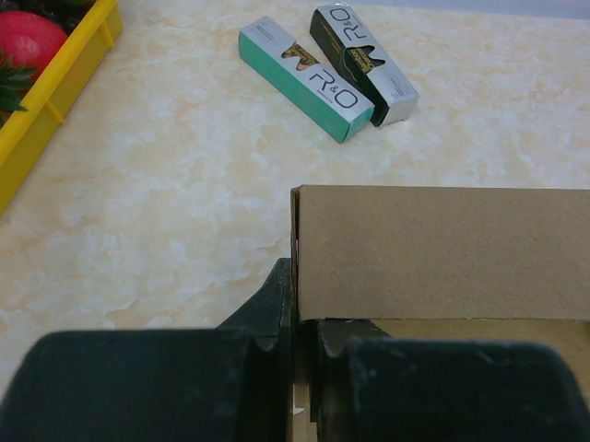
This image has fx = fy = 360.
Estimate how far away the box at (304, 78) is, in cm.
45.2
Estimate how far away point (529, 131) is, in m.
0.494
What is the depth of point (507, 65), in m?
0.545
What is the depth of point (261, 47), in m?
0.433
